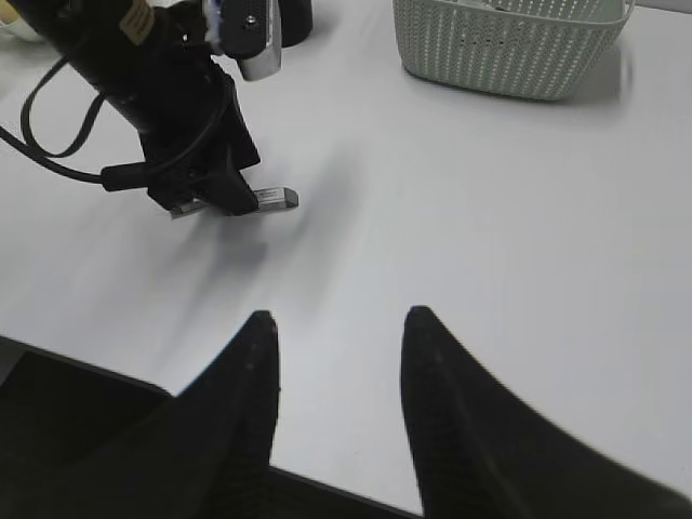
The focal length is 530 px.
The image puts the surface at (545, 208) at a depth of 406 millimeters.
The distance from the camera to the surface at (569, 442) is 72 millimeters.
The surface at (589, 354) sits 336 millimeters from the camera.
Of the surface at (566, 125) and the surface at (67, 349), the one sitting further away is the surface at (566, 125).
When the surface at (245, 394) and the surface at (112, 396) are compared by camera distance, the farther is the surface at (112, 396).
